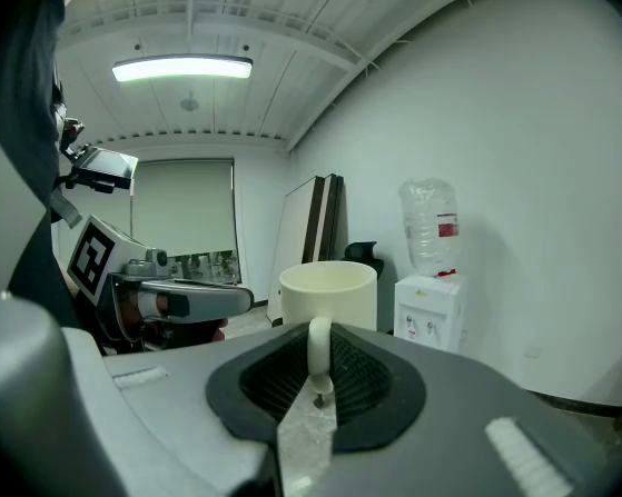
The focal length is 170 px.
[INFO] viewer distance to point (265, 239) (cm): 257.4
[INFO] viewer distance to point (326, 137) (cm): 184.6
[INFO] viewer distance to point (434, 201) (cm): 59.0
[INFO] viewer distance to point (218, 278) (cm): 244.5
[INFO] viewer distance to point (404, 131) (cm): 99.4
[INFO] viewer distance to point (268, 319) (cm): 217.6
